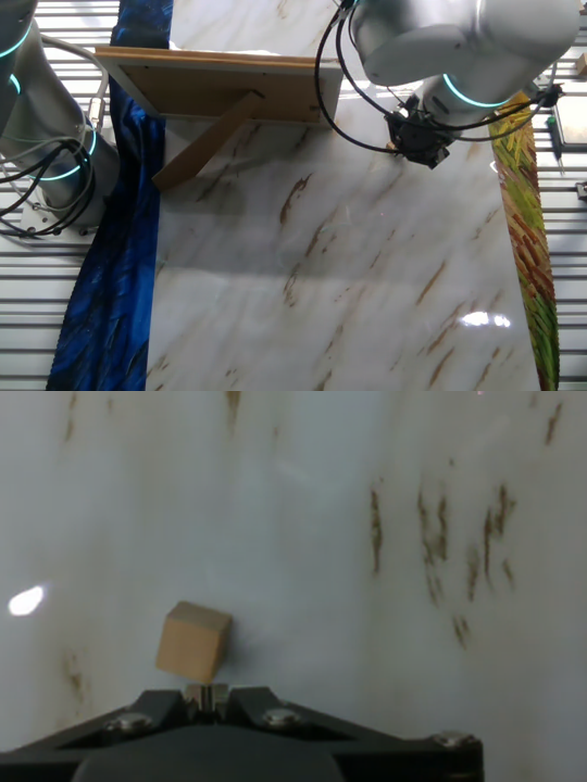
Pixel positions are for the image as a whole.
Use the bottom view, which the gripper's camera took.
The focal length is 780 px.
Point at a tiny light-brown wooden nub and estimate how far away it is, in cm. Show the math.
Position in the image: (193, 642)
Edges: (184, 676), (202, 605)
Apparent span = √((202 - 184)² + (676 - 605)²) = 73 px
True span ≈ 2.5 cm
Distance = focal length · true span / apparent span = 780 · 2.5 / 73 = 26.7 cm
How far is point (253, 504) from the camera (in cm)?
26.9
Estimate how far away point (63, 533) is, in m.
0.287
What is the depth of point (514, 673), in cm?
25.4
